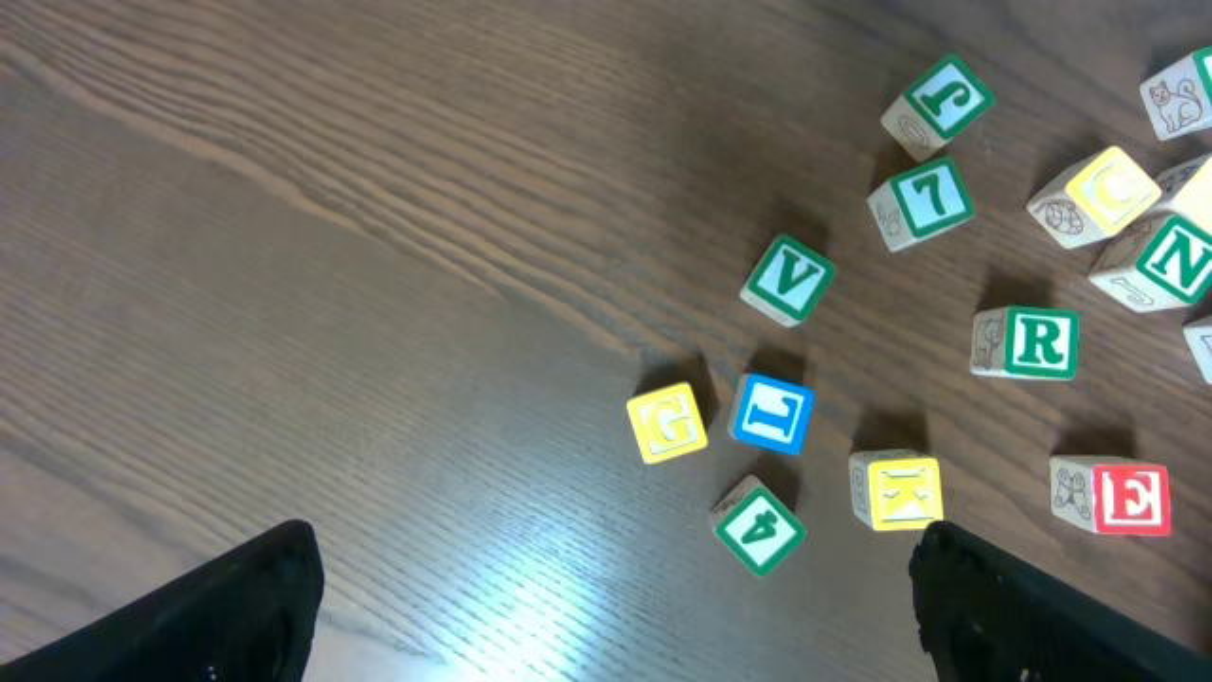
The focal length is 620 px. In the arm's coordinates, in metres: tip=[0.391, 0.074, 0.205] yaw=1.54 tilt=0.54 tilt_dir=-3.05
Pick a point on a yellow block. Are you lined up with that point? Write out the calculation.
Yellow block: at (663, 410)
Going straight down, the gripper lands at: (635, 448)
Offset right in the picture ≈ 0.013 m
Offset up in the picture ≈ 0.016 m
Picture right, in the arm's axes = (cos(yaw), sin(yaw)) = (cos(1.54), sin(1.54)) = (0.031, 1.000)
Picture up, in the arm's axes = (-sin(yaw), cos(yaw)) = (-1.000, 0.031)
Move = offset right * picture right + offset up * picture up = 0.013 * (0.031, 1.000) + 0.016 * (-1.000, 0.031) = (-0.016, 0.013) m
Goal = tip + move = (0.391, 0.074) + (-0.016, 0.013) = (0.375, 0.087) m
Distance to move = sqrt((-0.016)^2 + 0.013^2) = 0.021 m
Lined up (within 0.02 m)? 0.021 >= 0.02, so no
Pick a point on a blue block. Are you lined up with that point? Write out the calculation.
Blue block: at (771, 410)
Going straight down, the gripper lands at: (635, 448)
Offset right in the picture ≈ 0.059 m
Offset up in the picture ≈ 0.018 m
Picture right, in the arm's axes = (cos(yaw), sin(yaw)) = (cos(1.54), sin(1.54)) = (0.031, 1.000)
Picture up, in the arm's axes = (-sin(yaw), cos(yaw)) = (-1.000, 0.031)
Move = offset right * picture right + offset up * picture up = 0.059 * (0.031, 1.000) + 0.018 * (-1.000, 0.031) = (-0.016, 0.060) m
Goal = tip + move = (0.391, 0.074) + (-0.016, 0.060) = (0.375, 0.134) m
Distance to move = sqrt((-0.016)^2 + 0.060^2) = 0.062 m
Lined up (within 0.02 m)? 0.062 >= 0.02, so no
